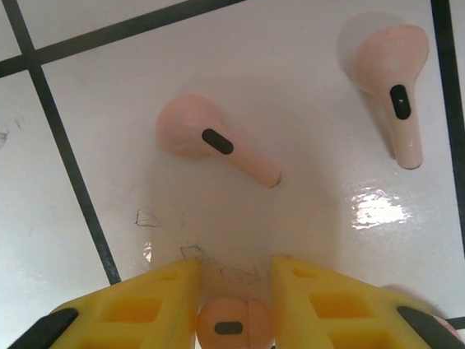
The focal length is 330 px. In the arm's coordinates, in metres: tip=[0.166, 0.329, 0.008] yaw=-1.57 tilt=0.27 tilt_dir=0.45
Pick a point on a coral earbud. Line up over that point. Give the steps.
Coral earbud: pixel (232, 326)
Where the gripper would land: (235, 274)
Offset right in the picture ≈ 0.000 m
Offset up in the picture ≈ -0.012 m
Picture right, in the arm's axes = (cos(yaw), sin(yaw)) = (cos(-1.57), sin(-1.57)) = (0.001, -1.000)
Picture up, in the arm's axes = (-sin(yaw), cos(yaw)) = (1.000, 0.001)
Move = offset right · picture right + offset up · picture up = 0.000 · (0.001, -1.000) + (-0.012) · (1.000, 0.001) = (-0.012, 0.000) m
Target = tip + move = (0.166, 0.329) + (-0.012, 0.000) = (0.154, 0.329) m
Length of the move = √((-0.012)² + 0.000²) = 0.012 m
Lined up before the move (within 0.02 m)? 0.012 < 0.02, so yes
